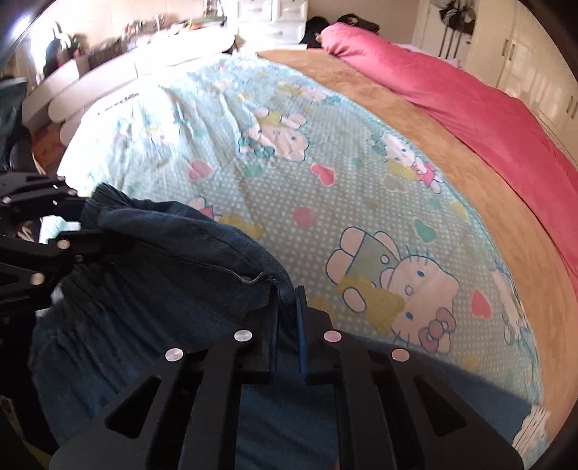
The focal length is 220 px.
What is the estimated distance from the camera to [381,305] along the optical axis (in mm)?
150

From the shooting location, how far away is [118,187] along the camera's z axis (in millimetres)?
204

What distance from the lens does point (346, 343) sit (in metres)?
0.071

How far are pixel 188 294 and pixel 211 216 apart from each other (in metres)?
0.082

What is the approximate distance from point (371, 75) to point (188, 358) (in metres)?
0.655

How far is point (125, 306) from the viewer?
4.93 inches

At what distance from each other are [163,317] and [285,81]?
45.1 centimetres

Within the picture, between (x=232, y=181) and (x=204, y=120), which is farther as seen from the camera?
(x=204, y=120)

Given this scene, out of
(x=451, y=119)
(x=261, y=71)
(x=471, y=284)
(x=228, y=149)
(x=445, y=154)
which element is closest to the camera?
(x=471, y=284)

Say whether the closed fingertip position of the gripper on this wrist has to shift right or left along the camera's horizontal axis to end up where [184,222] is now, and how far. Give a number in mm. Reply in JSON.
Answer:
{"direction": "left", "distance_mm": 55}

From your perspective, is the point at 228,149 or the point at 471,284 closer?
the point at 471,284

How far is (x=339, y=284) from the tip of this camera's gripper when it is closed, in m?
0.049

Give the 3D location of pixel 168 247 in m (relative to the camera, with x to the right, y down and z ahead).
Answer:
(-0.063, 0.005, 0.106)

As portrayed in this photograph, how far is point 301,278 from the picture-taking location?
162 mm

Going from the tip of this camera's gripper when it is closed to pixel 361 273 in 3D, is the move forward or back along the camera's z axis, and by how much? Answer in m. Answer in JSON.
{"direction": "forward", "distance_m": 0.035}

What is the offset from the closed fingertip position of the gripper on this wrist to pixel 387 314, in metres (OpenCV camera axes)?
(0.074, 0.021, 0.017)

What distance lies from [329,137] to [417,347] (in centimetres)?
25.0

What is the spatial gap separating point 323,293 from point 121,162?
30.1 cm

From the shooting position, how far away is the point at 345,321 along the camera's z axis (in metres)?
0.145

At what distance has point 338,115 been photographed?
297mm

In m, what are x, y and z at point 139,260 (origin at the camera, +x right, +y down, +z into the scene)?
(-0.099, 0.016, 0.126)

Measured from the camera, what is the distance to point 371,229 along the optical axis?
0.187 m

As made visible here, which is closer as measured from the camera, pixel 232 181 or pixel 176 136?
pixel 232 181

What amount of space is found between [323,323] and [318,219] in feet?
0.380

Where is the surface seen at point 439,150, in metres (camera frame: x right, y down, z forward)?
(0.249, -0.142, 0.278)

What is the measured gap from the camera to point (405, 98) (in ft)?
1.277

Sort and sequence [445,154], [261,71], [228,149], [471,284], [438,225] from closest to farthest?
[471,284]
[438,225]
[228,149]
[445,154]
[261,71]
